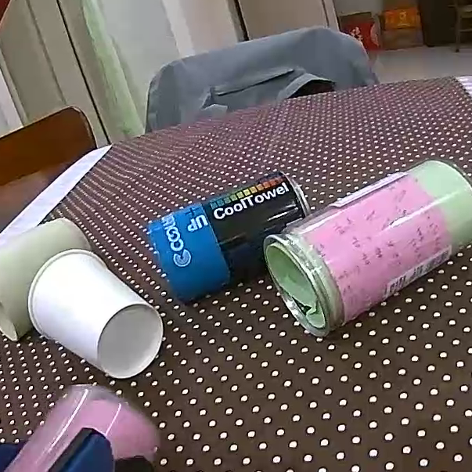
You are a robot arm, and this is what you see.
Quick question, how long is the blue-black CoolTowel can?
4.2 in
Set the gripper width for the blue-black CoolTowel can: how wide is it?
2.5 in
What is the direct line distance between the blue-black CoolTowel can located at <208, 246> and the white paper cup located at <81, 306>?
3.7 in
